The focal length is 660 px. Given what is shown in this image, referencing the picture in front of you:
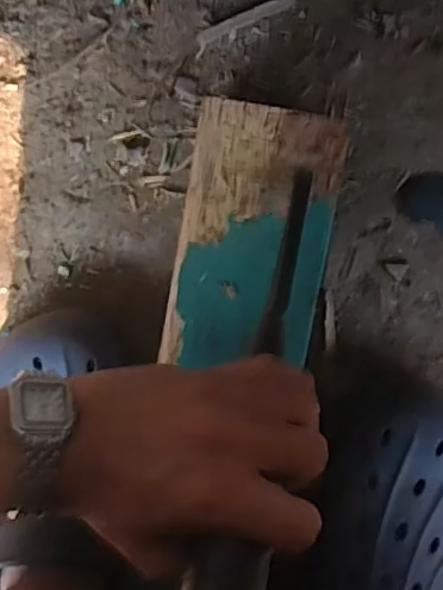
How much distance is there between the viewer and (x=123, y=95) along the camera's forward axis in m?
0.466

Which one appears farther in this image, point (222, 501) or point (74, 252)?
point (74, 252)

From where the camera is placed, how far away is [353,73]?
437 millimetres

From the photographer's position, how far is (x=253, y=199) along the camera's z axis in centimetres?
41.2

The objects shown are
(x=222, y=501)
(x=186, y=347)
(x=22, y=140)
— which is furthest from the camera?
(x=22, y=140)

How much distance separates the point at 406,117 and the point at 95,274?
0.788 feet

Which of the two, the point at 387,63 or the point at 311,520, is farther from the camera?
the point at 387,63

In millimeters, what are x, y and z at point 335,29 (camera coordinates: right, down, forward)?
(76, -178, 433)

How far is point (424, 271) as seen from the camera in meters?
0.464

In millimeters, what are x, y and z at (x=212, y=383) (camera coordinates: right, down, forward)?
(-4, 38, 293)

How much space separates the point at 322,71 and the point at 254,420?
0.258m

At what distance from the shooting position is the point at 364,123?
0.446 meters

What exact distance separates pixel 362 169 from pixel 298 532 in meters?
0.263

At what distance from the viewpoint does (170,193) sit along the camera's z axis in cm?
46.7

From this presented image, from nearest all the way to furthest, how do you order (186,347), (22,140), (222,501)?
(222,501) → (186,347) → (22,140)

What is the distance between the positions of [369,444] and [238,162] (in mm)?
222

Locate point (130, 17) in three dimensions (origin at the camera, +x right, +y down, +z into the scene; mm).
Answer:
(-65, -197, 459)

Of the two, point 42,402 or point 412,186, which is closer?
point 42,402

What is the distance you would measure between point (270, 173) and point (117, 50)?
0.154 meters

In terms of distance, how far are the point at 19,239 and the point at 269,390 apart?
25.5 centimetres

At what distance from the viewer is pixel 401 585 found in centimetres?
42.5

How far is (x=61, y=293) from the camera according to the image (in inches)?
18.70

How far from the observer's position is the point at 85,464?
27.5 cm
